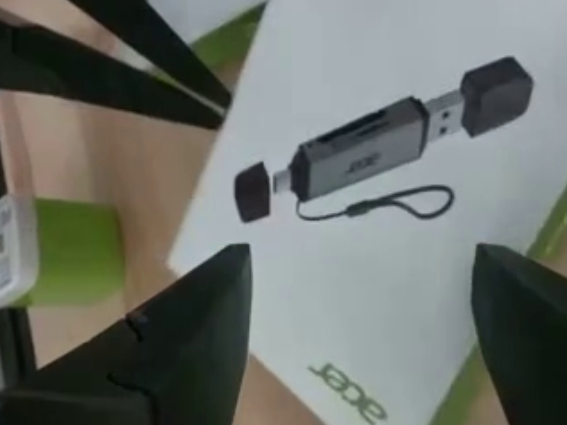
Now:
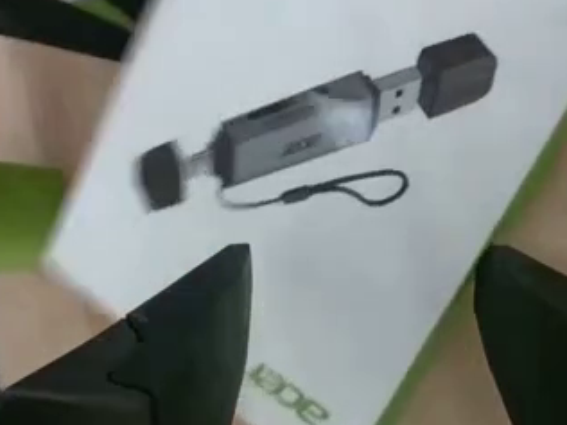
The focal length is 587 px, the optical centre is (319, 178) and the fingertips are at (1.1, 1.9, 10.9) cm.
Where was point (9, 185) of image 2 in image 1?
[69, 222]
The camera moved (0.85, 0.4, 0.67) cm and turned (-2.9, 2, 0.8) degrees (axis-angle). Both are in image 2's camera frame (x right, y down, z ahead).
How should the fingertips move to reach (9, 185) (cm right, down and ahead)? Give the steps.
Same point in image 1: (69, 222)
Lens distortion: small
Without the rotation = (69, 222) rotated by (2.9, -2, -0.8) degrees = (46, 196)
Parallax in x = 46 − 9 = 37 px
Pixels from centre = 46 − 319 = -273 px
Depth = (focal length × move right − pixels from centre × move ahead) / parallax = (587 × 0.85 − (-273) × 0.67) / 37 = (498.95 − (-182.91)) / 37 = 681.86 / 37 = 18.4 cm
Right of the camera = (x − centre x) × depth / focal length = (9 − 319) × 18.4 / 587 = -9.7 cm
Down from the camera = (y − centre y) × depth / focal length = (185 − 178) × 18.4 / 587 = 0.2 cm
From the fingertips = (right, down, depth) − fingertips = (-9.7, 0.2, 18.4) − (1.1, 1.9, 10.9) = (-10.8, -1.7, 7.5) cm
Is that point where the fingertips would close? no
